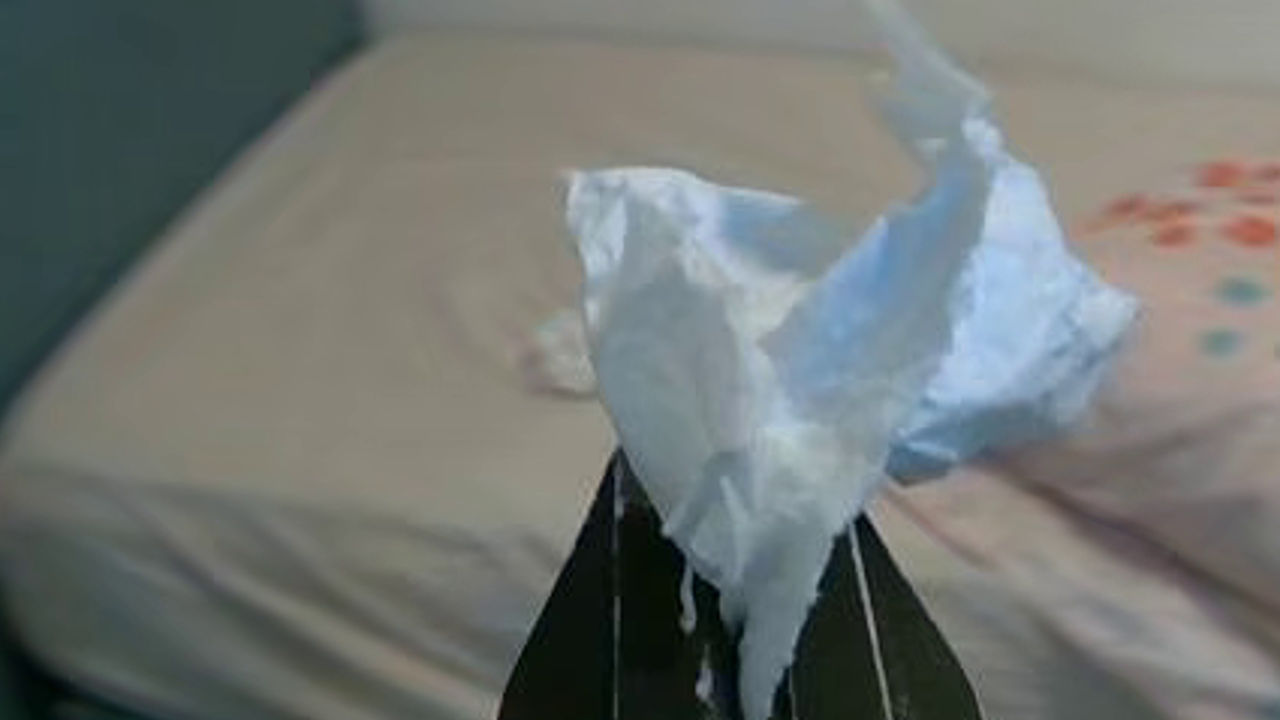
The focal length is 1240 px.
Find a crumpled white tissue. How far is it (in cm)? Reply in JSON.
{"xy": [826, 326], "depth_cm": 8.4}
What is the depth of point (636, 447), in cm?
8.7
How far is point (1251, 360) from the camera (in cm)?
64.8
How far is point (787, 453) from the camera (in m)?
0.08
